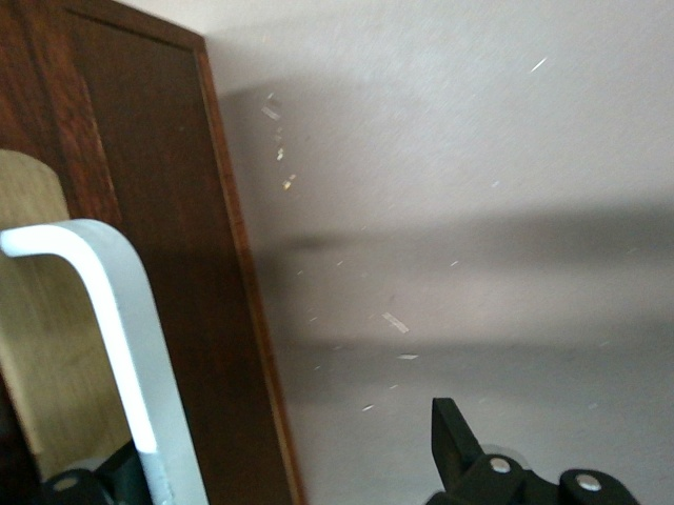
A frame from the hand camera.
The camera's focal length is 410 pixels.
the drawer at (47, 348) depth (from camera) ... 0.121 meters
spatial distance the handle at (117, 348) to the drawer at (47, 348) ... 0.025 meters
nearer to lens (the surface at (592, 436) / the handle at (117, 348)) ... the handle at (117, 348)
camera proximity the surface at (163, 61) vs the surface at (339, 379) ... the surface at (163, 61)
depth reading for the surface at (119, 146) ... 0.182 meters
which farther the surface at (243, 125) vs the surface at (56, 387) ... the surface at (243, 125)
the surface at (339, 379) ↔ the surface at (243, 125) distance ... 0.170 meters
the surface at (429, 328) z distance from camera ... 0.236 meters
